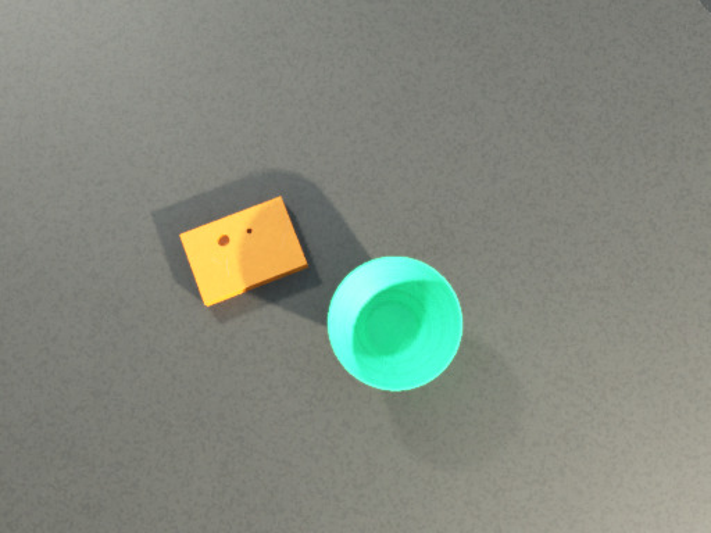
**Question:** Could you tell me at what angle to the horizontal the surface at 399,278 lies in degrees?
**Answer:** 58

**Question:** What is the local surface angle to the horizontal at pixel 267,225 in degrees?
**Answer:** 0

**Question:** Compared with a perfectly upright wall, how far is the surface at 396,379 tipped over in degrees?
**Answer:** 31

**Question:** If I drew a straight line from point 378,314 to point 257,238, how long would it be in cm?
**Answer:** 11.4

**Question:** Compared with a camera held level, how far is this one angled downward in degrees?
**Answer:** 79

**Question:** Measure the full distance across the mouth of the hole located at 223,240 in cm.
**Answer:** 1.0

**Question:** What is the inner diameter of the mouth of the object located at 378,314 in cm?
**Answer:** 9.6

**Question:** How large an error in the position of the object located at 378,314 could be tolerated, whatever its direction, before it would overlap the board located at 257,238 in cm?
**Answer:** 4.9

